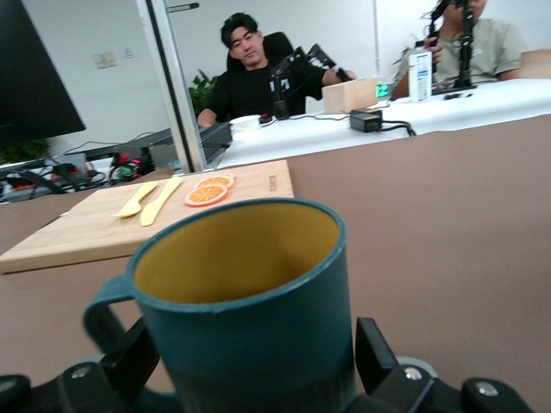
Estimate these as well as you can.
camera to the white table at 413,115 distance pls
Answer:
Roughly 88.7 centimeters from the viewpoint.
Compute the depth of the spot at pixel 202,206 in camera coordinates.
Answer:
It's about 40.1 centimeters away.
From the camera, how far is the dark monitor at 34,77?
Answer:
Roughly 83.7 centimeters from the viewpoint.
What's the z-distance of the spot at pixel 20,87 from the camera?
Answer:
Depth: 84.6 centimeters.
What's the camera depth reading for the spot at pixel 58,95?
Answer:
Its depth is about 85.0 centimeters.
Compared with the spot at pixel 264,372, is the spot at pixel 36,133 closer to the camera?
Answer:
No
In three-dimensional space, how far apart are the white table at 413,115 and the dark monitor at 34,77?
Answer:
98.2 centimeters
how far is it the spot at pixel 36,133 to the spot at pixel 202,206
Answer:
Estimated: 76.2 centimeters.
